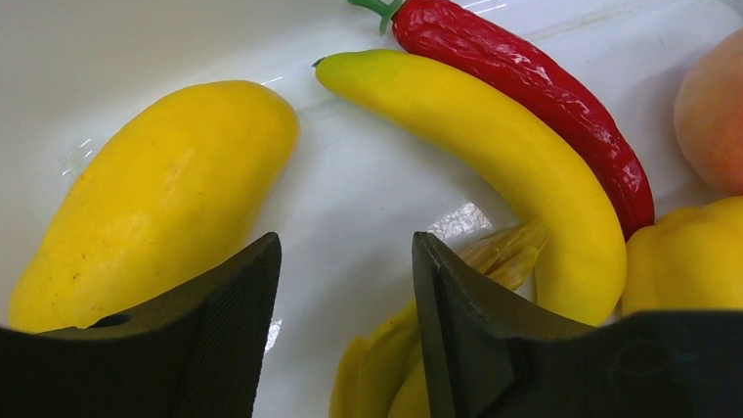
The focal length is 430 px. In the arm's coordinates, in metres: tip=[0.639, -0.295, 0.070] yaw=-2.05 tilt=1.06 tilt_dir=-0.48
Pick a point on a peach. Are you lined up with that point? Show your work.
Peach: at (726, 97)
Where the gripper would land if lowered straight down: (348, 245)
Offset right in the image ≈ 0.125 m
Offset up in the image ≈ 0.046 m
Image right, in the arm's axes = (cos(yaw), sin(yaw)) = (cos(-2.05), sin(-2.05)) = (-0.461, -0.887)
Image up, in the arm's axes = (-sin(yaw), cos(yaw)) = (0.887, -0.461)
Move = offset right × image right + offset up × image up = 0.125 × (-0.461, -0.887) + 0.046 × (0.887, -0.461) = (-0.017, -0.132) m
Target = tip + move = (0.639, -0.295) + (-0.017, -0.132) = (0.622, -0.427) m
Length of the move = √((-0.017)² + (-0.132)²) = 0.133 m
Lined up (within 0.02 m)? 0.133 ≥ 0.02, so no
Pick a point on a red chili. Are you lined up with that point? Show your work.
Red chili: at (439, 30)
Where the gripper would land if lowered straight down: (348, 245)
Offset right in the image ≈ 0.036 m
Offset up in the image ≈ 0.081 m
Image right, in the arm's axes = (cos(yaw), sin(yaw)) = (cos(-2.05), sin(-2.05)) = (-0.461, -0.887)
Image up, in the arm's axes = (-sin(yaw), cos(yaw)) = (0.887, -0.461)
Move = offset right × image right + offset up × image up = 0.036 × (-0.461, -0.887) + 0.081 × (0.887, -0.461) = (0.055, -0.069) m
Target = tip + move = (0.639, -0.295) + (0.055, -0.069) = (0.694, -0.364) m
Length of the move = √(0.055² + (-0.069)²) = 0.088 m
Lined up (within 0.02 m)? 0.088 ≥ 0.02, so no
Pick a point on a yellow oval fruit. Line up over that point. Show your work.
Yellow oval fruit: at (153, 219)
Where the gripper would land if lowered straight down: (348, 245)
Offset right in the image ≈ -0.062 m
Offset up in the image ≈ 0.006 m
Image right, in the arm's axes = (cos(yaw), sin(yaw)) = (cos(-2.05), sin(-2.05)) = (-0.461, -0.887)
Image up, in the arm's axes = (-sin(yaw), cos(yaw)) = (0.887, -0.461)
Move = offset right × image right + offset up × image up = -0.062 × (-0.461, -0.887) + 0.006 × (0.887, -0.461) = (0.034, 0.052) m
Target = tip + move = (0.639, -0.295) + (0.034, 0.052) = (0.673, -0.243) m
Length of the move = √(0.034² + 0.052²) = 0.062 m
Lined up before moving (within 0.02 m)? 0.062 ≥ 0.02, so no
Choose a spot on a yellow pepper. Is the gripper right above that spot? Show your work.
Yellow pepper: at (703, 255)
Where the gripper would land if lowered straight down: (348, 245)
Offset right in the image ≈ 0.112 m
Offset up in the image ≈ -0.006 m
Image right, in the arm's axes = (cos(yaw), sin(yaw)) = (cos(-2.05), sin(-2.05)) = (-0.461, -0.887)
Image up, in the arm's axes = (-sin(yaw), cos(yaw)) = (0.887, -0.461)
Move = offset right × image right + offset up × image up = 0.112 × (-0.461, -0.887) + (-0.006) × (0.887, -0.461) = (-0.057, -0.097) m
Target = tip + move = (0.639, -0.295) + (-0.057, -0.097) = (0.582, -0.392) m
Length of the move = √((-0.057)² + (-0.097)²) = 0.113 m
Lined up (within 0.02 m)? 0.113 ≥ 0.02, so no
